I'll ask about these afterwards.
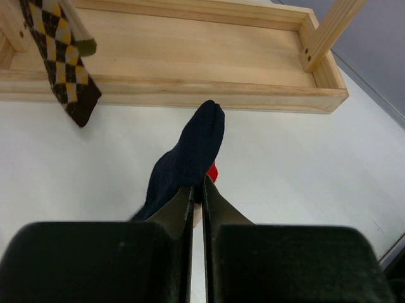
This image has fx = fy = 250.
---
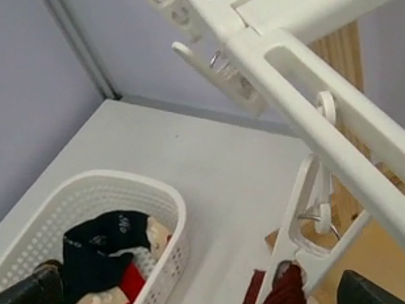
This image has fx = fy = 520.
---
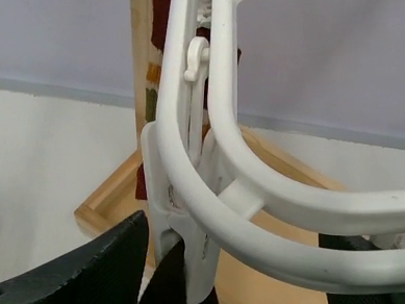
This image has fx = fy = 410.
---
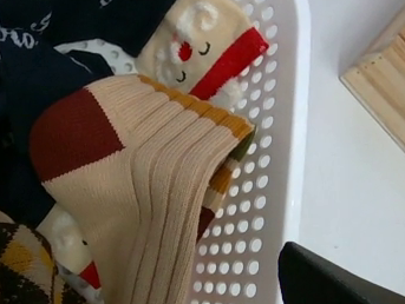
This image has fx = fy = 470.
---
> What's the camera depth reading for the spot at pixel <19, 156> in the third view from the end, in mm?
920 mm
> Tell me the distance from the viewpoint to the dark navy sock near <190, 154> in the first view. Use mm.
136 mm
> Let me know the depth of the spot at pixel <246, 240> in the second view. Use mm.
686 mm
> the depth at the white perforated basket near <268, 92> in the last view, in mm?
272 mm
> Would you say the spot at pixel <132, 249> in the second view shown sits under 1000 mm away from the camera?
Yes
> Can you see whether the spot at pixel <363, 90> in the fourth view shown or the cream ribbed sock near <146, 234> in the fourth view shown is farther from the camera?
The spot at pixel <363, 90> in the fourth view shown
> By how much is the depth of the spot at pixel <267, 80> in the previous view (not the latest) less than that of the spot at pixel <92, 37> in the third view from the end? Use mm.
350 mm
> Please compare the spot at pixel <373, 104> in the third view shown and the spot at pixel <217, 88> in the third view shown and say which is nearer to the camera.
The spot at pixel <217, 88> in the third view shown
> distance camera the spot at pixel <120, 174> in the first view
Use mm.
342 mm
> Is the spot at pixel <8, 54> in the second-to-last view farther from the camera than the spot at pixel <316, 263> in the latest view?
Yes
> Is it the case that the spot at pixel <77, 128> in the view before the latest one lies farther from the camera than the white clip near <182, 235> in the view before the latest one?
Yes
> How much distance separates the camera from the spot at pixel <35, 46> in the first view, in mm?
406 mm
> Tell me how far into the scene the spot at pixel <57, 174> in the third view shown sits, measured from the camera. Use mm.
556 mm
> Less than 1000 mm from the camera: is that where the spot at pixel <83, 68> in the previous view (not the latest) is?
Yes
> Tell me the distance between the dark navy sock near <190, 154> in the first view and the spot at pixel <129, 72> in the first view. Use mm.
333 mm
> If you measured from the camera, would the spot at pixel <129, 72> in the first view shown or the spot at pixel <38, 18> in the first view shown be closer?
The spot at pixel <38, 18> in the first view shown
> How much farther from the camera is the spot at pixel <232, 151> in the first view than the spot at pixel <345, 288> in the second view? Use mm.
256 mm
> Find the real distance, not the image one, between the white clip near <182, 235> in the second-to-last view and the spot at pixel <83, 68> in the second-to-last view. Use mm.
523 mm
